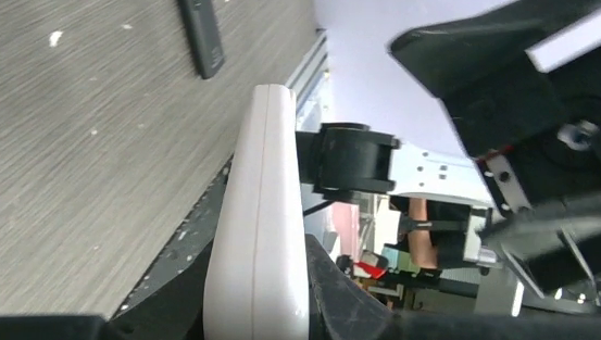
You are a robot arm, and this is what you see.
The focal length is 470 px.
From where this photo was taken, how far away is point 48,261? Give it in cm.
I'd estimate 26.7cm.
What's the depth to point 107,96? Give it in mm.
301mm.
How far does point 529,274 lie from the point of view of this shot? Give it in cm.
Looks like 21.5cm.
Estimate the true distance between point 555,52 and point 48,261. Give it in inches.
Just about 28.3in.
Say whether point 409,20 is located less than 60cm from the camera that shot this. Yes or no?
no
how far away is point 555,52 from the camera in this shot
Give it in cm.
The depth is 70.9cm.
